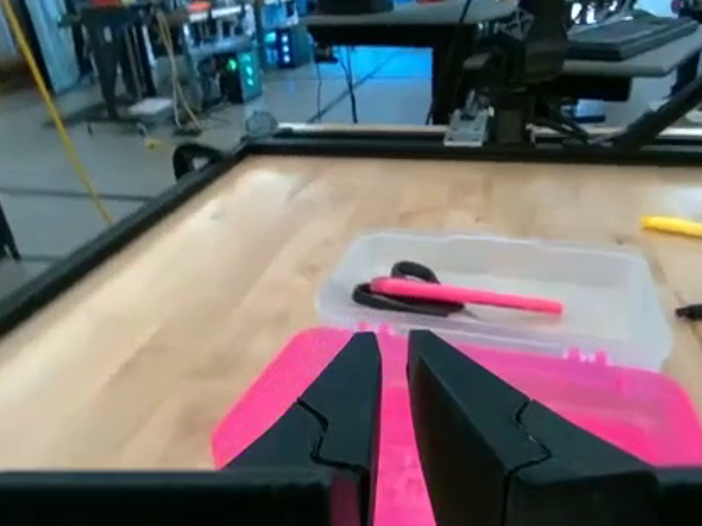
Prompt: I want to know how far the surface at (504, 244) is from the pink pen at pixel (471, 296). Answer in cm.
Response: About 6.4 cm apart.

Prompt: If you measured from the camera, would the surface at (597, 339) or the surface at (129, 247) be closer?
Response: The surface at (597, 339).

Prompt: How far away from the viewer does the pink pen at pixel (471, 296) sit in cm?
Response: The depth is 39.5 cm.

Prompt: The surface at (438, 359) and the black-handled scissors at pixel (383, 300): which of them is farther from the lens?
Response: The black-handled scissors at pixel (383, 300) is the farther one.

